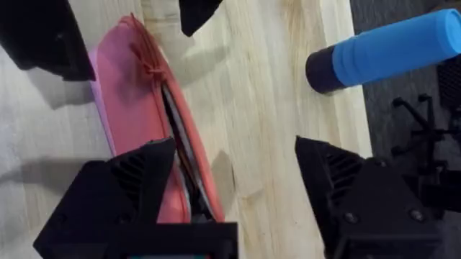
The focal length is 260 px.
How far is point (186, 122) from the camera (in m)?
0.240
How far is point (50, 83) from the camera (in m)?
0.268
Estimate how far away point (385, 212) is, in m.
0.110
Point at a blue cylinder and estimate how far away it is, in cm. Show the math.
Pixel: (385, 47)
Opposite edges: (378, 27), (392, 75)
Size in the image = √((392 - 378)² + (75 - 27)²) = 50 px
Physical size ≈ 6.6 cm
Distance = focal length · physical size / size in the image = 260 · 6.6 / 50 = 34.3 cm
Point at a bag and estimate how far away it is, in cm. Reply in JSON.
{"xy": [127, 108], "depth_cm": 24.5}
